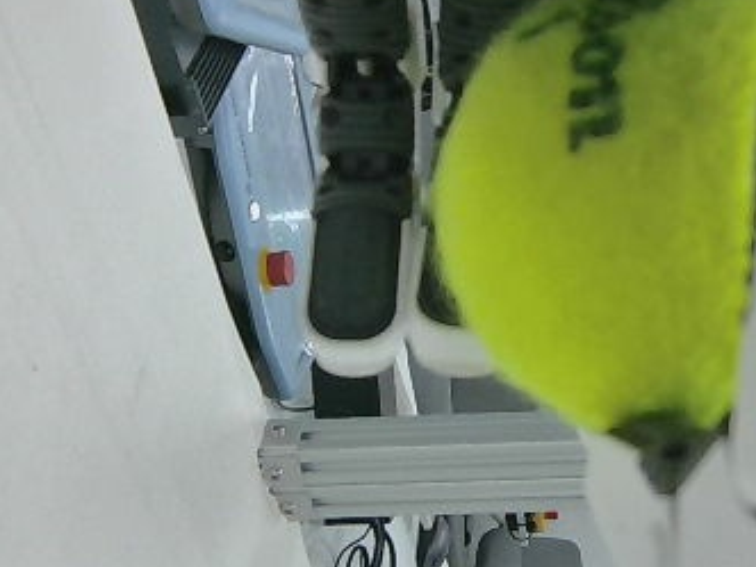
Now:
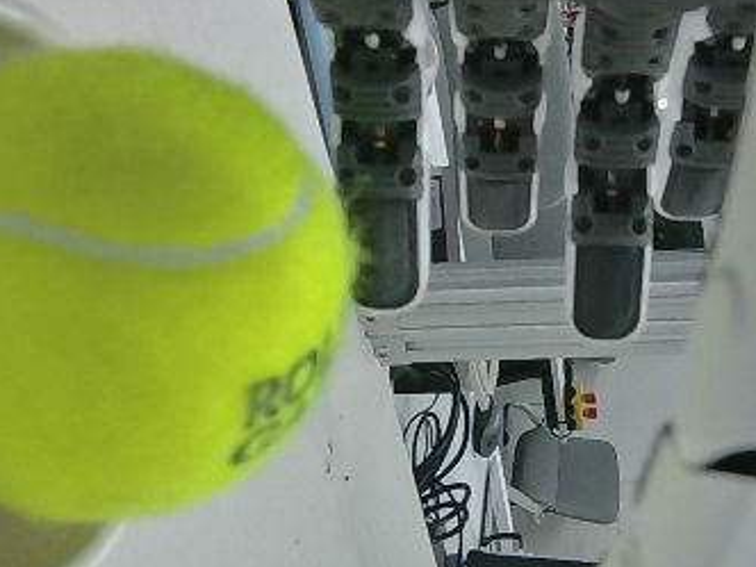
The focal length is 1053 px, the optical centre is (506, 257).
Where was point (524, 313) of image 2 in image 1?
[432, 471]
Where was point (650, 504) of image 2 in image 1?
on the gripper
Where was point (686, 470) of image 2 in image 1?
on the gripper
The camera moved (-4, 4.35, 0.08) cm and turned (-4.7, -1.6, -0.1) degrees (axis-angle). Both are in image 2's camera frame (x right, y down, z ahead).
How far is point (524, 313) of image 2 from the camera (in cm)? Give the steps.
In image 1: (432, 471)
Lens distortion: small
Corrected for the turn = (432, 471) rotated by (4.7, 1.6, 0.1) degrees = (462, 382)
Parallax in y = 382 - 313 = 69 px
Pixels from centre = 382 - 257 = 125 px
Depth = (focal length * move down - pixels from centre * move ahead) / parallax = (1053 * 4.35 - 125 * 0.08) / 69 = (4580.55 - 10) / 69 = 4570.55 / 69 = 66.2 cm
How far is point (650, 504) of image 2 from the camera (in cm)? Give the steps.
In image 1: it moves with the camera, so can't triangulate
Estimated depth: about 10.0 cm
